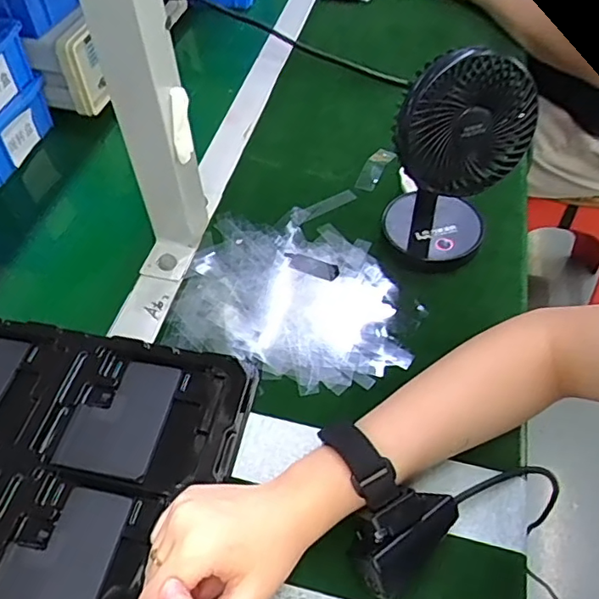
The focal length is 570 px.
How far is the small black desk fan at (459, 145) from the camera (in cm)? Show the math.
Opposite edges: (507, 55), (406, 259)
Actual span: about 19.3 cm
Span in pixels = sqrt((507 - 406)^2 + (259 - 55)^2) = 228 px
Depth = focal length * actual span / span in pixels = 570 * 19.3 / 228 = 48.2 cm
